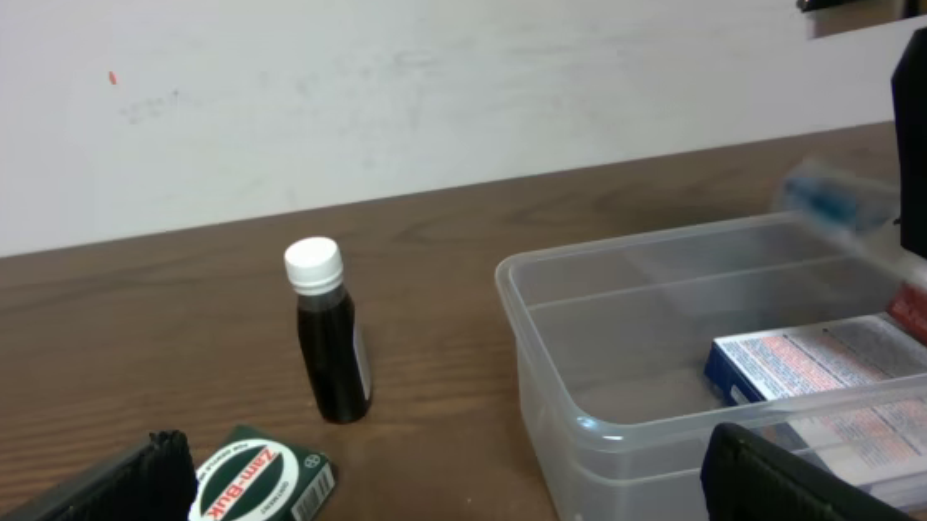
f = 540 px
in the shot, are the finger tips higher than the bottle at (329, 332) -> No
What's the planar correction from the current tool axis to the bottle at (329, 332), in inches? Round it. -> 2 to the left and 4 down
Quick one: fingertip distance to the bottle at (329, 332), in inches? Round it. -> 8
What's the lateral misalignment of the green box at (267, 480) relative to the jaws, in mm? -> 84 to the left
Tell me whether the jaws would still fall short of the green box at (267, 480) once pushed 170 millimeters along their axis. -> No
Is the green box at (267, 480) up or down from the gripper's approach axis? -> down
